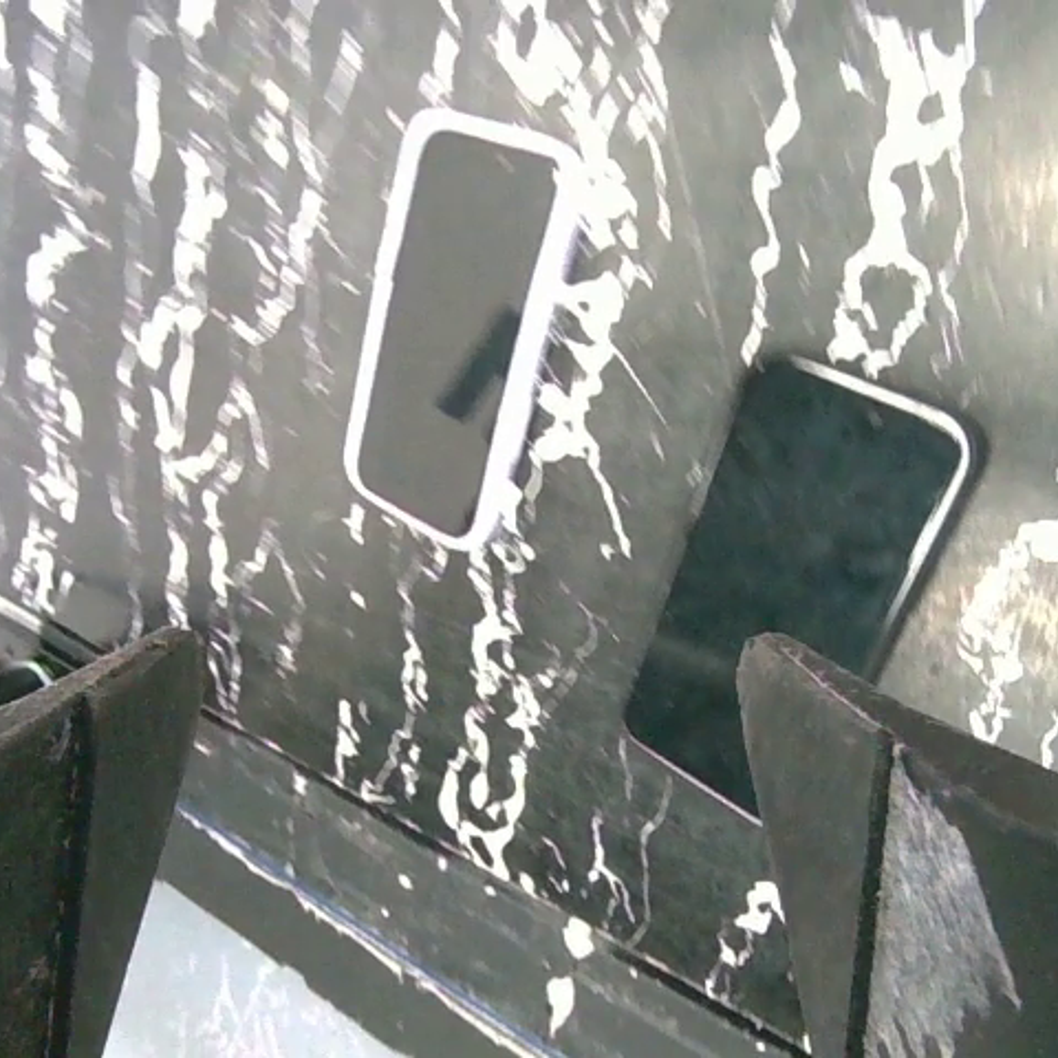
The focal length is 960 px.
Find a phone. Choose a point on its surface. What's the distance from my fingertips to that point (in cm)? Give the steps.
Where the fingertips would meet: pixel (466, 652), depth ≈ 14.9 cm
Phone: pixel (472, 263), depth ≈ 34.8 cm
Forward = object depth − fingertip depth = 34.8 − 14.9 = 19.9 cm
Right of the fingertips ≈ -0.8 cm
Down from the fingertips ≈ -11.8 cm
Straight-line distance = √(forward² + right² + down²) = √(19.9² + (-0.8)² + (-11.8)²) = 23.1 cm
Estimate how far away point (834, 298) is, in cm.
28.8
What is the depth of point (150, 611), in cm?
52.7
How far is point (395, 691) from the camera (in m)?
0.426
